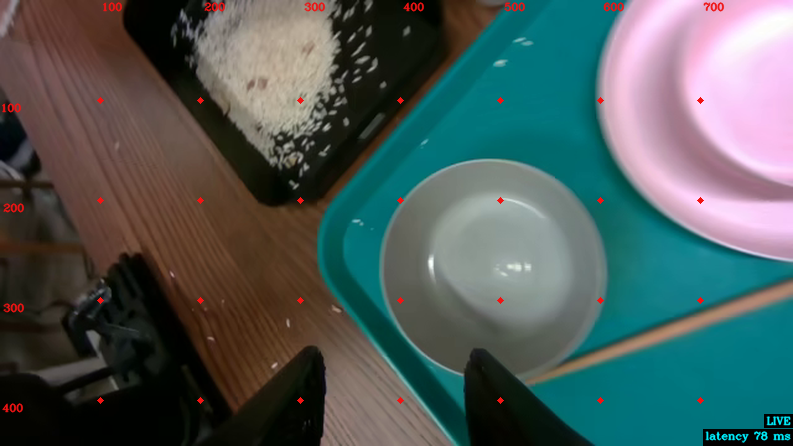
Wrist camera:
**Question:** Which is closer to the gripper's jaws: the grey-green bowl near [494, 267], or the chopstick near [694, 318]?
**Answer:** That's the grey-green bowl.

